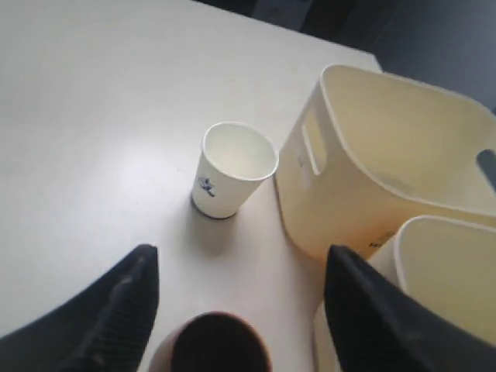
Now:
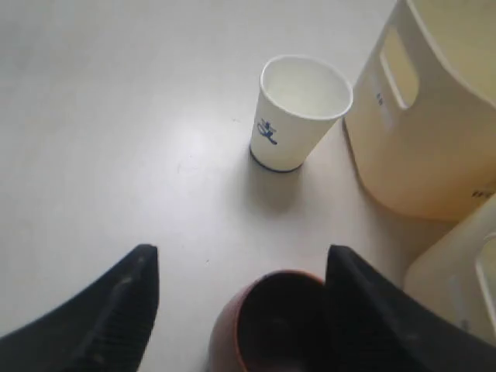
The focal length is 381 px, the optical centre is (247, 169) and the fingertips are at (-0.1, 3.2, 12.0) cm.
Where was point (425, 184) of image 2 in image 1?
[334, 235]
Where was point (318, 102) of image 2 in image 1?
[250, 164]
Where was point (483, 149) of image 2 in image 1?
[372, 212]
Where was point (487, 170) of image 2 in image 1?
[377, 227]
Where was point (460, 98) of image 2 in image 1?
[355, 173]
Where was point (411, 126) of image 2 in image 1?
[322, 189]
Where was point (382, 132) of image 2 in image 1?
[301, 190]
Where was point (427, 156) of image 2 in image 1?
[334, 214]
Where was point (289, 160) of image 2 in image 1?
[225, 210]
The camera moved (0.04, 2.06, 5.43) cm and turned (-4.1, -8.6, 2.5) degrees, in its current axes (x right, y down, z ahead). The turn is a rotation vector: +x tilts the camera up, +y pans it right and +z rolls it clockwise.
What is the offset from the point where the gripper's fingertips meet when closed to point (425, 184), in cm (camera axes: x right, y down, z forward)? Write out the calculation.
In image 1: (334, 235)
Lens distortion: small
With the camera's turn undone = (334, 235) rotated by (4.1, 8.6, -2.5) degrees = (398, 204)
Disparity in x = 398 - 425 = -27 px
Pixels from centre = 398 - 247 = 151 px
Depth = (focal length × move right - pixels from centre × move ahead) / disparity = (381 × 0.04 - 151 × 5.43) / (-27) = (15.24 - 819.93) / (-27) = -804.69 / (-27) = 29.8 cm
Right of the camera = (x - centre x) × depth / focal length = (425 - 247) × 29.8 / 381 = 13.9 cm
Down from the camera = (y - centre y) × depth / focal length = (184 - 169) × 29.8 / 381 = 1.2 cm
Offset = (right, down, depth) - fingertips = (13.9, 1.2, 29.8) - (-0.1, 3.2, 12.0) = (14.0, -2.0, 17.8) cm
Between the fingers? no
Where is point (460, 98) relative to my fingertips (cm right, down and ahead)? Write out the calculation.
In image 1: (355, 173)
Lens distortion: small
With the camera's turn undone = (355, 173) rotated by (4.1, 8.6, -2.5) degrees = (420, 139)
Disparity in y = 139 - 98 = 41 px
Pixels from centre = 139 - 169 = -30 px
Depth = (focal length × move down - pixels from centre × move ahead) / disparity = (381 × 2.06 - (-30) × 5.43) / 41 = (784.86 - (-162.9)) / 41 = 947.76 / 41 = 23.1 cm
Right of the camera = (x - centre x) × depth / focal length = (460 - 247) × 23.1 / 381 = 12.9 cm
Down from the camera = (y - centre y) × depth / focal length = (98 - 169) × 23.1 / 381 = -4.3 cm
Offset = (right, down, depth) - fingertips = (12.9, -4.3, 23.1) - (-0.1, 3.2, 12.0) = (13.0, -7.5, 11.1) cm
Between the fingers? no
